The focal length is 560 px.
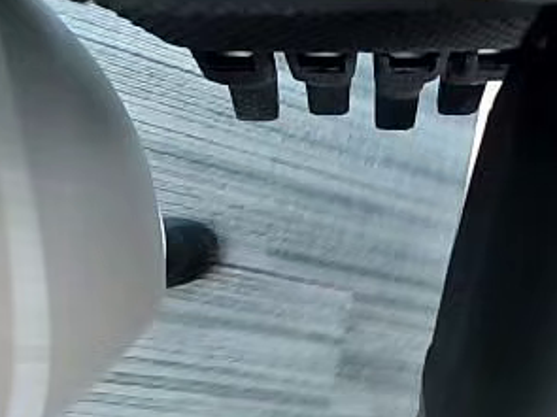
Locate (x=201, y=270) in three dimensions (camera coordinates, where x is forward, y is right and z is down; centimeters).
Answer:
(56.5, -7.4, 6.0)

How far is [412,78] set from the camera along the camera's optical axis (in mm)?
115

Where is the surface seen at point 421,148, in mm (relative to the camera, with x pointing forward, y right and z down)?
(632, 166, -71)

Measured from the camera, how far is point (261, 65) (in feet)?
0.375

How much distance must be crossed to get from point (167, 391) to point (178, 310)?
0.076 metres

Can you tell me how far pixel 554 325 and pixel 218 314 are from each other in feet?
1.754

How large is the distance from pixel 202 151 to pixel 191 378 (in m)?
0.220

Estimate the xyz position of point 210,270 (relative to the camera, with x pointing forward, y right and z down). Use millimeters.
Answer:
(569, -65, 61)

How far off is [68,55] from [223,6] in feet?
0.296

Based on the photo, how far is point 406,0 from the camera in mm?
60

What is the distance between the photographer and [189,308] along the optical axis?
0.561 metres

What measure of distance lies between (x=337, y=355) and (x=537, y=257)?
1.859ft

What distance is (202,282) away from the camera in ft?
1.856

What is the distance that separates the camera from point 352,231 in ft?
1.985

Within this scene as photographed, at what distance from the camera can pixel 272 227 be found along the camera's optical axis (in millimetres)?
586

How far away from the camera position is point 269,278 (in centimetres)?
58.1

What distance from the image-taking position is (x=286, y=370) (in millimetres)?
578
